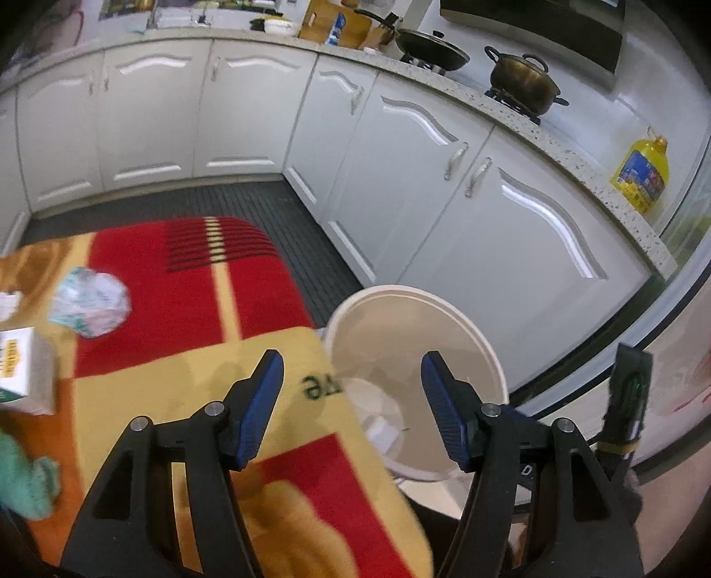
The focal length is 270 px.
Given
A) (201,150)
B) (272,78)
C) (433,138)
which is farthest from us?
(201,150)

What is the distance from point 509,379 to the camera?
21.59 inches

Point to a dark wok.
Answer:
(431,47)

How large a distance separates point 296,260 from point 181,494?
912 mm

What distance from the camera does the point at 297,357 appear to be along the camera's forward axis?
0.19 meters

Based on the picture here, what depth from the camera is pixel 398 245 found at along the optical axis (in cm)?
77.1

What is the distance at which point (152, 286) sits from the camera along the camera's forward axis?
0.575 feet

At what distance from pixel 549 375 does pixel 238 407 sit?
621 millimetres

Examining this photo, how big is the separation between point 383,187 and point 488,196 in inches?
13.30

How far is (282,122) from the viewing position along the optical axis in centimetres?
105.7

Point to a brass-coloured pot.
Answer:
(525, 82)

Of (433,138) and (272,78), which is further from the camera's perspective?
(272,78)

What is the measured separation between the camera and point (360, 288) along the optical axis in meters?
0.97

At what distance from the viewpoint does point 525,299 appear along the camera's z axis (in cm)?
49.3

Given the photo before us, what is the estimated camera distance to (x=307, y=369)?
0.18m

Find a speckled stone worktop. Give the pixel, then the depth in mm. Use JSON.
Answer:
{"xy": [556, 147], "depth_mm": 341}

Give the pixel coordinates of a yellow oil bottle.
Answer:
(640,176)

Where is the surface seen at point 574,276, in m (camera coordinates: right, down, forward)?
(0.423, -0.027, 0.392)

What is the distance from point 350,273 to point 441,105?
656 millimetres

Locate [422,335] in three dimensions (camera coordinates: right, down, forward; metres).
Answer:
(0.115, 0.072, 0.432)

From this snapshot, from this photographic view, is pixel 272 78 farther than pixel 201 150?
No
